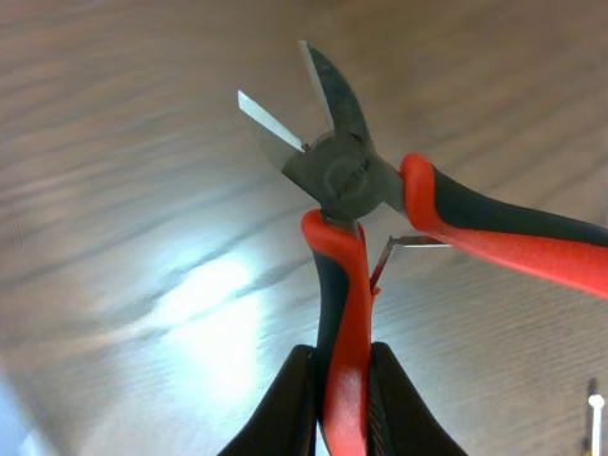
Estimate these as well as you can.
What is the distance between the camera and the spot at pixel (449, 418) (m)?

0.235 m

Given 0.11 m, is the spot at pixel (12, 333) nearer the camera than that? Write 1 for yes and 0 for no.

0

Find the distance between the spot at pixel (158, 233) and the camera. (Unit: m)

0.187 m

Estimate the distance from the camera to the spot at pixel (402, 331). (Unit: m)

0.210 m

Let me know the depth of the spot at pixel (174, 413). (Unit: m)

0.228 m

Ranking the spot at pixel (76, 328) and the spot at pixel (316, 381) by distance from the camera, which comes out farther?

the spot at pixel (76, 328)

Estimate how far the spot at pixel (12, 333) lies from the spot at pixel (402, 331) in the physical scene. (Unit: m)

0.190 m

